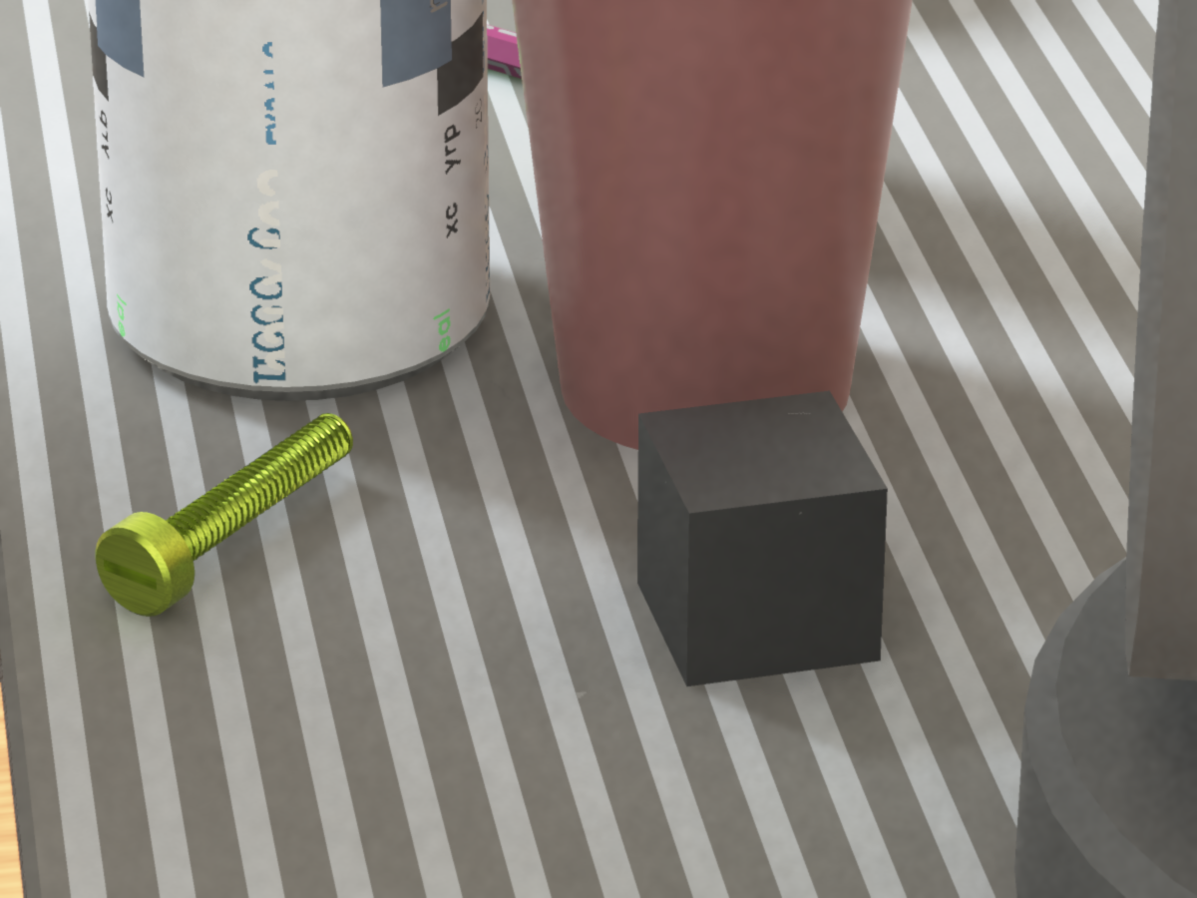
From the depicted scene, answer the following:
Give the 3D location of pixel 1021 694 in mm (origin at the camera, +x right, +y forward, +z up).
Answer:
(64, 643, -37)

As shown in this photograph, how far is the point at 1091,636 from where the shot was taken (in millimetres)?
593

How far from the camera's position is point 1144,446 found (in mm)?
530

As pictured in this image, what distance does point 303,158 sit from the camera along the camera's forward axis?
0.693m

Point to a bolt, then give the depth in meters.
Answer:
[170,548], 0.655 meters

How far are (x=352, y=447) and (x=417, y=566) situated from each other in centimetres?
3.9

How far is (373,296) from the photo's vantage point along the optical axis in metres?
0.709

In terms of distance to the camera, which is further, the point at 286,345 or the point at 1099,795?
the point at 286,345

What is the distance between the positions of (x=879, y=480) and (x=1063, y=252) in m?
0.142

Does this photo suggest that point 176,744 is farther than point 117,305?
No

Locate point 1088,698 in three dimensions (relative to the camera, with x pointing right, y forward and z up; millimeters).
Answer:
(66, 579, -34)

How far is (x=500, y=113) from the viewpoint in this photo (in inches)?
32.15

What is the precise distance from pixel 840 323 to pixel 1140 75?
6.12 inches

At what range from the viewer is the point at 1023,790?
0.583m

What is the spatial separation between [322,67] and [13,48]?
172 mm

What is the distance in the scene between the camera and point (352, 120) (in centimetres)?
69.2

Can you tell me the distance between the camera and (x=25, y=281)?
0.757m

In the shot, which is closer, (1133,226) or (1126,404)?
(1126,404)
